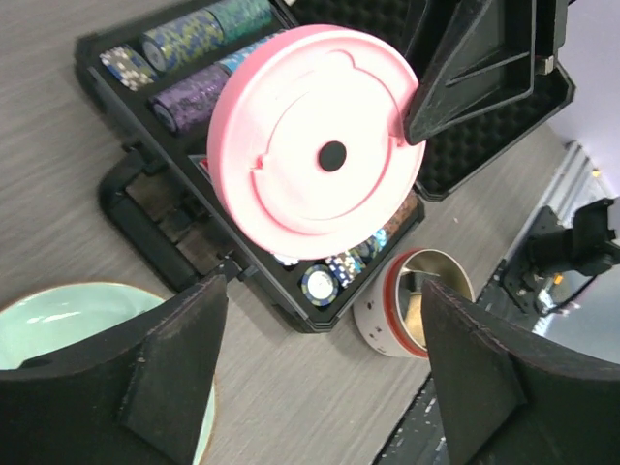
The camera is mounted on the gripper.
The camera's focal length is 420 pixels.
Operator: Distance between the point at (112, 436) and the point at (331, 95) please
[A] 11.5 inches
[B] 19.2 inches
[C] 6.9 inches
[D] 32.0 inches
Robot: [C]
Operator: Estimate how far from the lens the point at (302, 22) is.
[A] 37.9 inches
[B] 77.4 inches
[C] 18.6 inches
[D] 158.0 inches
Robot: [C]
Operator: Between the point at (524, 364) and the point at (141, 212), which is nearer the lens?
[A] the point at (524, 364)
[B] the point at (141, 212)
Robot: [A]
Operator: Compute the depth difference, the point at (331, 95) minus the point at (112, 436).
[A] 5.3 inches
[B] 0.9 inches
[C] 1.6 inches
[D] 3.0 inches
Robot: [A]
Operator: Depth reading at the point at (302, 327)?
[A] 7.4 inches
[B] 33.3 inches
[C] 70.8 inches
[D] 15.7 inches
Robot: [D]
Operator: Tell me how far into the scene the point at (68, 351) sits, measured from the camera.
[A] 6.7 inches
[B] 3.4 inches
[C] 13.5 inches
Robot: [B]
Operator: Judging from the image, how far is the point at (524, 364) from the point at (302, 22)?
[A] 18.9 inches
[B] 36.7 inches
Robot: [A]
